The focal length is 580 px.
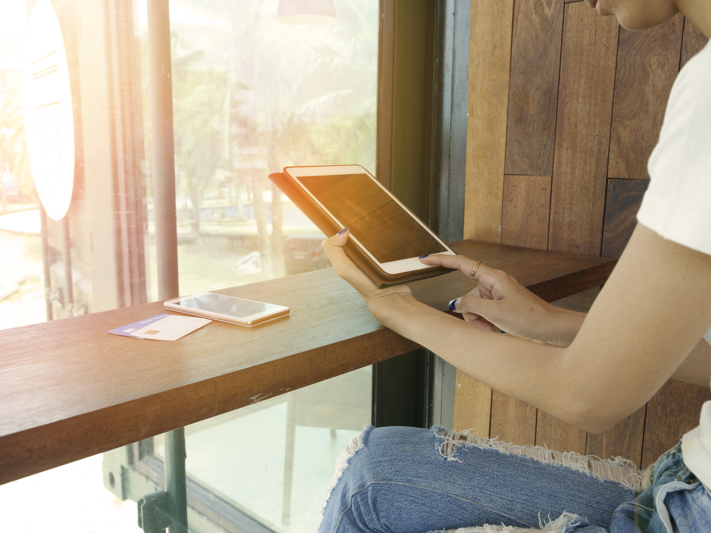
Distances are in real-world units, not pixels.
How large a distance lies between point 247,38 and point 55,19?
409 mm

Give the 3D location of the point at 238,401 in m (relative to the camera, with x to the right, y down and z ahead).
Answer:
(-0.12, 0.14, 0.61)

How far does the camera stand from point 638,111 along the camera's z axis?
3.86 ft

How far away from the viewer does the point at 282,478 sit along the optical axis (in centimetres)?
164

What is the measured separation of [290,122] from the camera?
4.64 ft

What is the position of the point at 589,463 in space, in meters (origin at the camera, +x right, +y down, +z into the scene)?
(0.31, 0.26, 0.76)

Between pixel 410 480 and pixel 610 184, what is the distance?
841 millimetres

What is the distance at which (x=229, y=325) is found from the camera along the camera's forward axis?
763mm

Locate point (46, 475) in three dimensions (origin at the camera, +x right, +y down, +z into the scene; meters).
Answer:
(-0.63, 0.43, 1.18)

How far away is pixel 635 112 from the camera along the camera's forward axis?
46.4 inches

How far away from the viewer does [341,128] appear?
152 centimetres

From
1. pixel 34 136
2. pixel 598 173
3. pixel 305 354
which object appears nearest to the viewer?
pixel 305 354

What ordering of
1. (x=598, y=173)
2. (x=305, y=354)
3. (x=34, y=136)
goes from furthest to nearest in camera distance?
1. (x=598, y=173)
2. (x=34, y=136)
3. (x=305, y=354)

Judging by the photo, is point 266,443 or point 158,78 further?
point 266,443

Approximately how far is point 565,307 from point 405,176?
0.55 m

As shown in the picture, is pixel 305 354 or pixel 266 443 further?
pixel 266 443

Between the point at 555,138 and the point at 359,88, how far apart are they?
0.53 meters

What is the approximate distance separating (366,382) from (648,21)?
48.4 inches

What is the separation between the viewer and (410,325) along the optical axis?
718 mm

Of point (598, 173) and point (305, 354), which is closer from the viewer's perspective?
point (305, 354)

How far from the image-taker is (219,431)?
4.81 feet

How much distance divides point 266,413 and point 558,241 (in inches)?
34.2

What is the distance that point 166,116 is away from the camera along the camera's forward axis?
1166 mm
